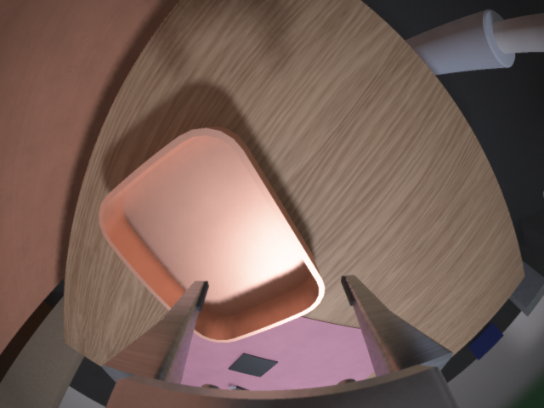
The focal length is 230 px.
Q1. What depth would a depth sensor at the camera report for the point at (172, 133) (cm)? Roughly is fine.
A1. 21 cm

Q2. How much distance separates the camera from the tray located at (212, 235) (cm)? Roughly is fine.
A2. 24 cm

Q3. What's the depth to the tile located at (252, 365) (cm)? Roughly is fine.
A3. 34 cm

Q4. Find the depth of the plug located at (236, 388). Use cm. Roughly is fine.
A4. 36 cm

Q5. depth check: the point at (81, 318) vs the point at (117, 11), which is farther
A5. the point at (81, 318)

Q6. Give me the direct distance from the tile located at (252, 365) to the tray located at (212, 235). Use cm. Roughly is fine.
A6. 26 cm

